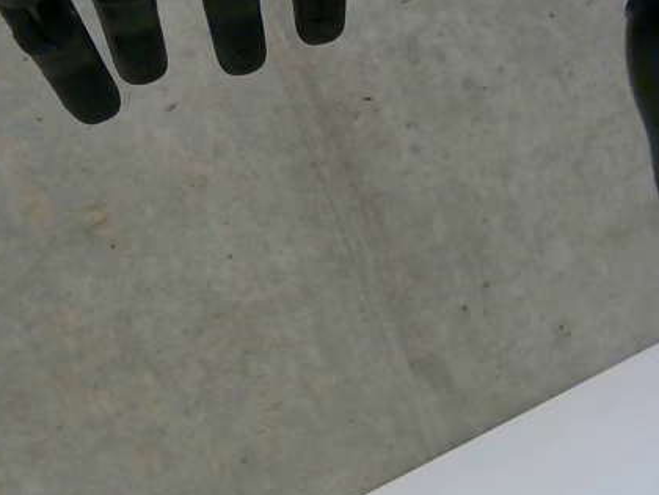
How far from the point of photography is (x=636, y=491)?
558 mm

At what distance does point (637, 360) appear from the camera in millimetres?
778

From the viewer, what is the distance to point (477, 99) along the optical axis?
2.433 feet

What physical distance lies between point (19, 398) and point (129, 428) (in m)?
0.12

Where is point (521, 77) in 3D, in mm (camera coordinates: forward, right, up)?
(754, 234, 207)

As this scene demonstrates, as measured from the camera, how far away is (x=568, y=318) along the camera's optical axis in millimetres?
773

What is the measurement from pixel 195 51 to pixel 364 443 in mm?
480

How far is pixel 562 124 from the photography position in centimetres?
76.8

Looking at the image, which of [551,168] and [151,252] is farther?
[551,168]

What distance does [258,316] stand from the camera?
0.68m

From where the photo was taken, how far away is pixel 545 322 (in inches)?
30.13

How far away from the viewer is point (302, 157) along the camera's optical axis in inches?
27.32

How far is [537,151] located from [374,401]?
364 mm

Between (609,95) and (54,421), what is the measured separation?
76.0 centimetres

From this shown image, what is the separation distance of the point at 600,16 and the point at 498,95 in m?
0.18

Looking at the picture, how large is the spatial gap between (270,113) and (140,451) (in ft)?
1.29

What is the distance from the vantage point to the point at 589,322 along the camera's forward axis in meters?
0.78

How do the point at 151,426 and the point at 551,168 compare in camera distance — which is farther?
the point at 551,168

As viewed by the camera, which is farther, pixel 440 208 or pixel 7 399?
pixel 440 208

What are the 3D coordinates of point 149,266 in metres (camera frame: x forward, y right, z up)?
(0.657, -0.191, -0.020)

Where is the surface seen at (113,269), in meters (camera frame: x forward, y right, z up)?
(0.649, -0.227, -0.023)
